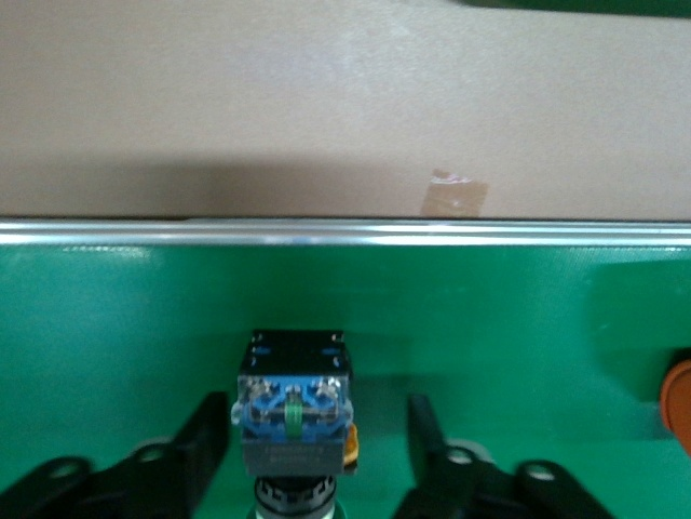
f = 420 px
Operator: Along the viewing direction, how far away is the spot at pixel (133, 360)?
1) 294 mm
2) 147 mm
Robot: 2
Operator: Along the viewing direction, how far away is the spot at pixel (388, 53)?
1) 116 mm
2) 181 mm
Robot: 2
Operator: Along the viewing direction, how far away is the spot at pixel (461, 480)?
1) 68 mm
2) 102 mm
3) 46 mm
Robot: 2
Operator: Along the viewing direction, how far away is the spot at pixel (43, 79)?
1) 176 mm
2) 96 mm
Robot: 1
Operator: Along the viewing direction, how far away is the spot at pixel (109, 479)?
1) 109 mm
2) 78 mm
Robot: 1
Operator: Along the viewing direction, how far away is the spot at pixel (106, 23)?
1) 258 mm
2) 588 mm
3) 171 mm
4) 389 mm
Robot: 3
